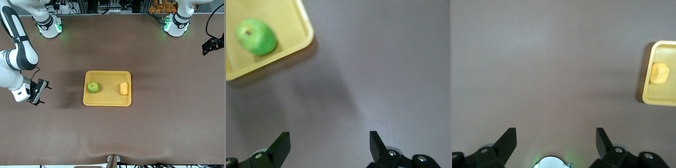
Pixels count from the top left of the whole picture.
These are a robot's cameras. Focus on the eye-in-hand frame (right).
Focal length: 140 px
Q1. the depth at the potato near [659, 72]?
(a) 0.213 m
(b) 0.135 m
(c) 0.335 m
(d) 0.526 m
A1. (d)

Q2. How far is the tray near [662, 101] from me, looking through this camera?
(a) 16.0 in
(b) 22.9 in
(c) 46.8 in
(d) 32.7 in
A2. (b)

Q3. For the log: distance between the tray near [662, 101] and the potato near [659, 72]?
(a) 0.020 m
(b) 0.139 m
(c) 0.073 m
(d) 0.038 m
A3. (b)

